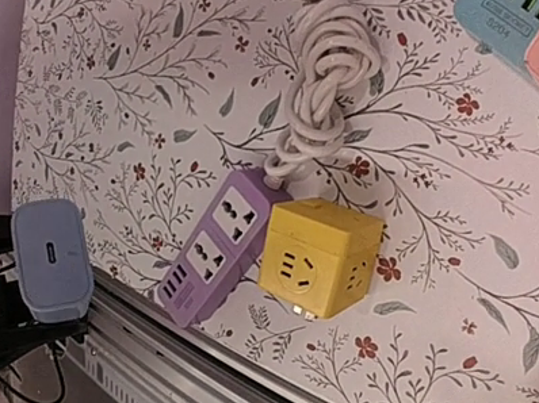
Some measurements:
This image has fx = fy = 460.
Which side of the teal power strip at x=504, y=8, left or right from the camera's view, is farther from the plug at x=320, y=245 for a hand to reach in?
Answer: Right
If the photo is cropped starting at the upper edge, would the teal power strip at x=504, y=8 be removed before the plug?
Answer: Yes
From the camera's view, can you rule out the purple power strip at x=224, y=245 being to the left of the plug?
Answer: No
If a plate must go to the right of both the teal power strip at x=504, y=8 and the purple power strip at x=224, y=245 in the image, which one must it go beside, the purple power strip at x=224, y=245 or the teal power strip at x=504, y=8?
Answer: The teal power strip
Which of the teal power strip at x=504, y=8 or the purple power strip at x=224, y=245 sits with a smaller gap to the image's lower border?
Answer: The purple power strip
